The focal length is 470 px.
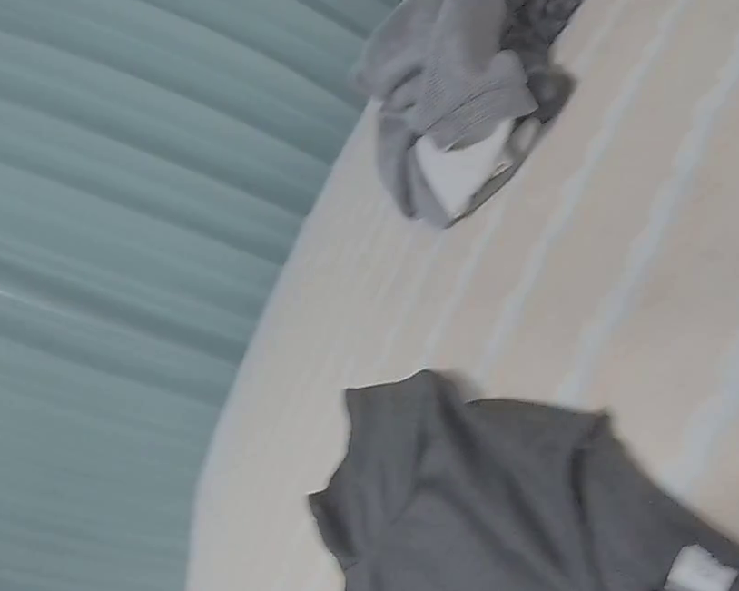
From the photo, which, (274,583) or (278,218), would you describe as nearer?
(274,583)

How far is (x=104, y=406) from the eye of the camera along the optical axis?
5.522 feet

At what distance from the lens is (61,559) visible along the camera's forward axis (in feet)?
6.33

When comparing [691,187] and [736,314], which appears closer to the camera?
[736,314]

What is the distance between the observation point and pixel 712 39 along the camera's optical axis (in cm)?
22.1

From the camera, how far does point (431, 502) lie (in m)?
0.27

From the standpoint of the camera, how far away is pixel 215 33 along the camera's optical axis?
141.4 centimetres

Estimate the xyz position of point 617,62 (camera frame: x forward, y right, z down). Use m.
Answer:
(0.299, 0.164, -0.175)

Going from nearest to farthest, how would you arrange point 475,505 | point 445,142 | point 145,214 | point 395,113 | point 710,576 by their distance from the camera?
point 710,576 → point 475,505 → point 445,142 → point 395,113 → point 145,214

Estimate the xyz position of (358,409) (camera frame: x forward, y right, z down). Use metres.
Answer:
(0.409, -0.012, 0.099)

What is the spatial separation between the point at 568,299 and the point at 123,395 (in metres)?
1.80

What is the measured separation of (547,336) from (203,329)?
5.219ft

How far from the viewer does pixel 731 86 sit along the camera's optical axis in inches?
7.69

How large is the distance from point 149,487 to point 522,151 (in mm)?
2034

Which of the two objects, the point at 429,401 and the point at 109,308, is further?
the point at 109,308

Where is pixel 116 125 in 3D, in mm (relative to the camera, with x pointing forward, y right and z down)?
(1426, -782, -538)

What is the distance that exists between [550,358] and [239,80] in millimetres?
1508

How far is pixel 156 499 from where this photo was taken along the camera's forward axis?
188.3cm

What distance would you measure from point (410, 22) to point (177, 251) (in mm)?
1350

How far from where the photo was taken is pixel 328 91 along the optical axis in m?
1.53

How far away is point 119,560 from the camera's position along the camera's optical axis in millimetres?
2012

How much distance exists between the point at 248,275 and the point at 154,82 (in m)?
0.68

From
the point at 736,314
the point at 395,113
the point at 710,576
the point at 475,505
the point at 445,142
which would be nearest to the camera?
the point at 710,576
